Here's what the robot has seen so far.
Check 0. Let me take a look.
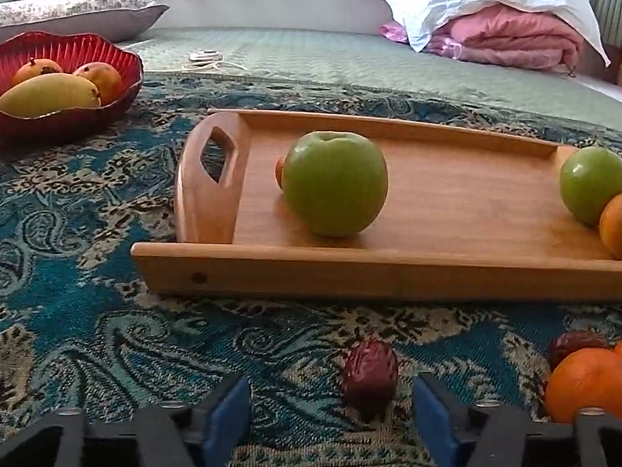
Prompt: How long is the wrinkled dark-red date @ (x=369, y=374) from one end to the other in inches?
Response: 1.3 inches

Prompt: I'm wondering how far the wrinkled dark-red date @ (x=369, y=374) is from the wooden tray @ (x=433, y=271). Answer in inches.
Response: 3.0 inches

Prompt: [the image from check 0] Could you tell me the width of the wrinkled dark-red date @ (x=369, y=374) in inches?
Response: 0.8 inches

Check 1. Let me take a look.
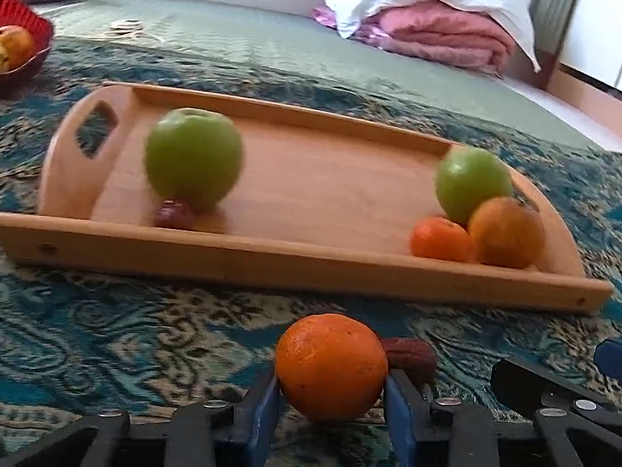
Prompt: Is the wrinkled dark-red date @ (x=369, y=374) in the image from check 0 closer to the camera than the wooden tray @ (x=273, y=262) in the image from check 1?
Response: yes

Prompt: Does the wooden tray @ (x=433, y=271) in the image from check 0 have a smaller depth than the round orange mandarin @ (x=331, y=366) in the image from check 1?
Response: no

